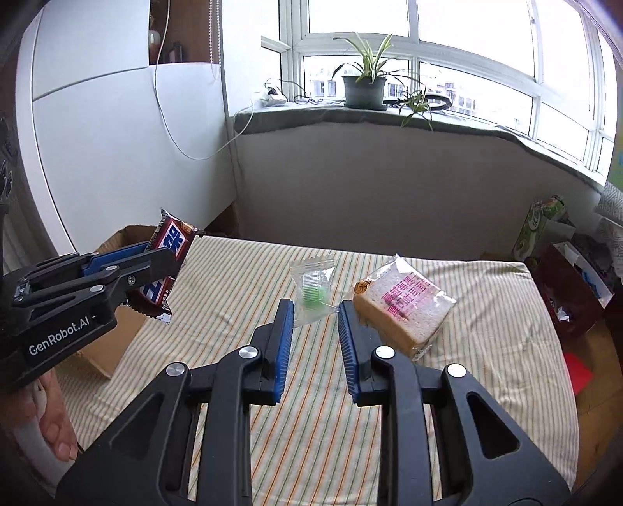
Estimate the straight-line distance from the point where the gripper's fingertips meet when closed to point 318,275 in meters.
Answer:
0.02

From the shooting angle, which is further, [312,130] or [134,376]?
[312,130]

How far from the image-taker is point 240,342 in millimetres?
255

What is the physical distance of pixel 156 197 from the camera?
0.49 meters

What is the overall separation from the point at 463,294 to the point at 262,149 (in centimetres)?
70.2

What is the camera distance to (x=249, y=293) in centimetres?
31.8

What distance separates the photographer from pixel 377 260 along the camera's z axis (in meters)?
0.36

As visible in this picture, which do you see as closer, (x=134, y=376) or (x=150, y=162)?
(x=134, y=376)

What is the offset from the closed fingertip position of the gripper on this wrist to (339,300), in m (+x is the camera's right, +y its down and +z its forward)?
(0.033, 0.034, 0.175)

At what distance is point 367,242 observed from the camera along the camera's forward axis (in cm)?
82.7

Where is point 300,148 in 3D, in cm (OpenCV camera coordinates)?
(-3.9, -30.3, 69.9)

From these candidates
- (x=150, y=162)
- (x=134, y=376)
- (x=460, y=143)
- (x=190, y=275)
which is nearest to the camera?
(x=134, y=376)

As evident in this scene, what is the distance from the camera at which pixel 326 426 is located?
175 millimetres

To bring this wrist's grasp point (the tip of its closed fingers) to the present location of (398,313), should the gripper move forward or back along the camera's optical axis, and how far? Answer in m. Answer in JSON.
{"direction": "forward", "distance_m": 0.113}

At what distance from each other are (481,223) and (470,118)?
817mm

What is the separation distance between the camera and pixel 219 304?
301 millimetres

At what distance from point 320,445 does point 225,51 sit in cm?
96.0

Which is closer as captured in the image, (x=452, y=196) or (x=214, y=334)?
(x=214, y=334)

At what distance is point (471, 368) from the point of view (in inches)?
7.99

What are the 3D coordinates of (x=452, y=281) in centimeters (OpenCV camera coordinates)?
(21.0, 5.4, 31.5)

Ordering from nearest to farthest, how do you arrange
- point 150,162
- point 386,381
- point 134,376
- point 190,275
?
1. point 386,381
2. point 134,376
3. point 190,275
4. point 150,162

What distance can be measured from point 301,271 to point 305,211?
69.9 cm

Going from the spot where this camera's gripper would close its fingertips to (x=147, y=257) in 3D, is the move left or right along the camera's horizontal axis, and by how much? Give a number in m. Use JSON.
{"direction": "left", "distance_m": 0.101}

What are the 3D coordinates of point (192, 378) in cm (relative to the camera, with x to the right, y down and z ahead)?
(-4.0, 4.4, 6.4)

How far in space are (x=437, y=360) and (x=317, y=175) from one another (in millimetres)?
635

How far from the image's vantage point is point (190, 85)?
1.616 ft

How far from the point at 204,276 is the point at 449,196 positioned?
2.317 ft
